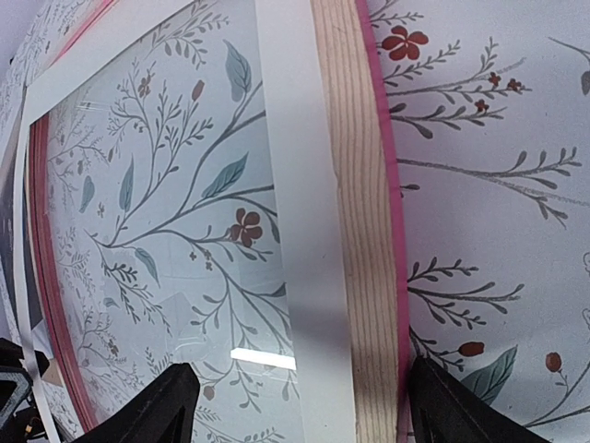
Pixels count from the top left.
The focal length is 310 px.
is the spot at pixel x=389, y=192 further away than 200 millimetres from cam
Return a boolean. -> False
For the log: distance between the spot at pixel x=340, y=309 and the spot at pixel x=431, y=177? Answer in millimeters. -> Straight line: 53 millimetres.
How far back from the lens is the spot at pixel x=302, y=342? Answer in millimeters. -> It's roughly 114 millimetres from the lens.
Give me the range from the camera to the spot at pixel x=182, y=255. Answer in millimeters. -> Close to 144 millimetres.
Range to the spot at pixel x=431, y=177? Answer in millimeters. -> About 90 millimetres from the camera.
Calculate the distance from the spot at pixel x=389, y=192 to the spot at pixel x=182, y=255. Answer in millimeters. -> ~102 millimetres
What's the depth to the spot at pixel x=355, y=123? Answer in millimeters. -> I'd estimate 91 millimetres.
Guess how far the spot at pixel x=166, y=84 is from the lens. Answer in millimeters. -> It's 143 millimetres away.
